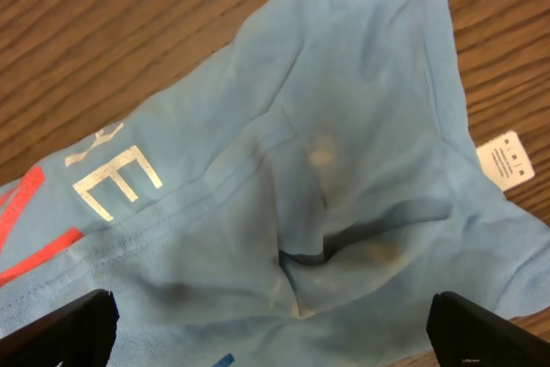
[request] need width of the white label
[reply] 2.3 cm.
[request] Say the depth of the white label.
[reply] 16.9 cm.
